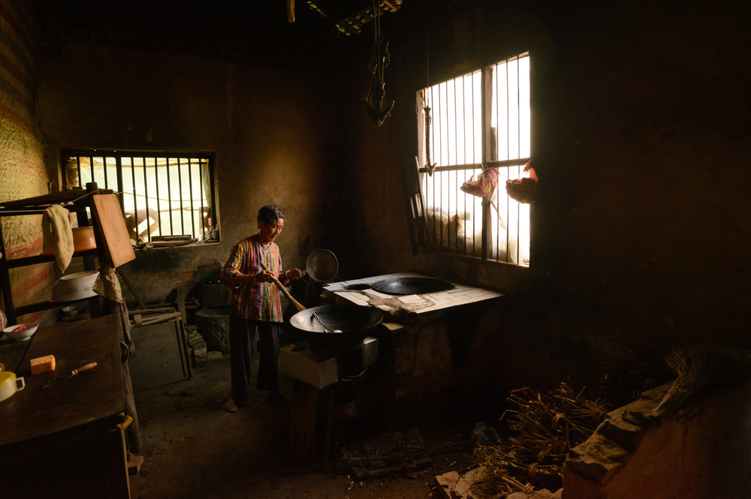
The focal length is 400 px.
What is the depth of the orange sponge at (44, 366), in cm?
228.3
